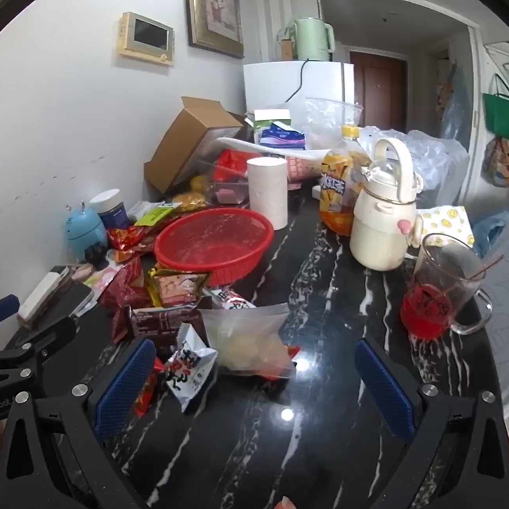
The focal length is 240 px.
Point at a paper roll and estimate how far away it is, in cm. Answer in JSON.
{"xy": [267, 174], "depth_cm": 39.4}
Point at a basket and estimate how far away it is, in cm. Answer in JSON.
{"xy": [226, 241], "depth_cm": 43.2}
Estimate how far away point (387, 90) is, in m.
2.471
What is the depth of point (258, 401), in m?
0.211
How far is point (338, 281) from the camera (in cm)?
33.7
